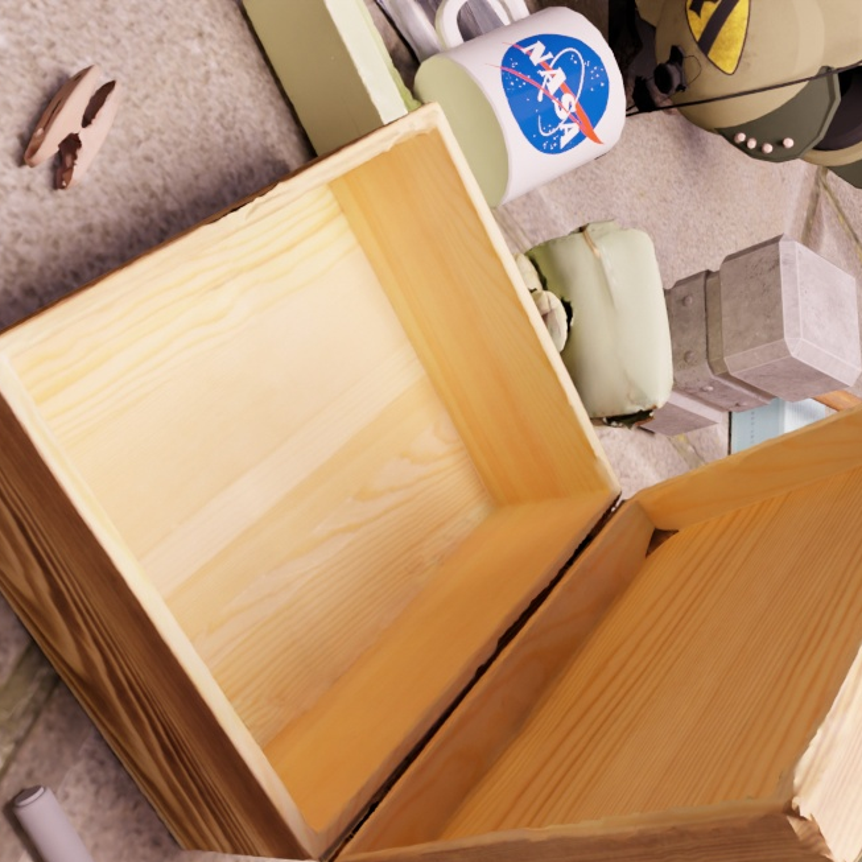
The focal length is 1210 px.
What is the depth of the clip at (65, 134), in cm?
52.9
